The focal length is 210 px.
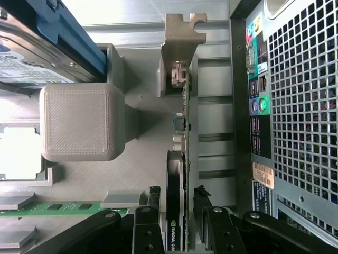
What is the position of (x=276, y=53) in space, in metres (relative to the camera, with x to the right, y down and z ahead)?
(0.082, -0.058, 0.157)

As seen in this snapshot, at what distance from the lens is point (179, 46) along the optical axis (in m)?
0.101

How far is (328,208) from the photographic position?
0.113 meters

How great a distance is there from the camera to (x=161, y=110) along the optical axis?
0.705ft

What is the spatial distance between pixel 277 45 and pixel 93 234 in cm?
16.9

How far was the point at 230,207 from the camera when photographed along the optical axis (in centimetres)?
22.2

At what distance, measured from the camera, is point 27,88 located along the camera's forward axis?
7.78 inches

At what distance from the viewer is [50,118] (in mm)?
74

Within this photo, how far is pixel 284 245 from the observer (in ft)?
0.261

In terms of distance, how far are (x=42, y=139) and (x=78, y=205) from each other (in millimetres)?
152

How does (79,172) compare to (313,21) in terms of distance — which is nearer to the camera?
(313,21)

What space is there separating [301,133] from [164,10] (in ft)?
0.581

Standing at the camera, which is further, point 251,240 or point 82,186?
point 82,186

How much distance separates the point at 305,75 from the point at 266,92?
4.6 cm

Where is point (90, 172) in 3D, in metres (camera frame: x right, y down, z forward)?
(-0.080, 0.044, 0.213)

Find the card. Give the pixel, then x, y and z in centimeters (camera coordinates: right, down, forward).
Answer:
(175, 164), at (0.5, 2.4, 14.3)

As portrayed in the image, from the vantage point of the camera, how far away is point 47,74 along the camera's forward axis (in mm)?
148
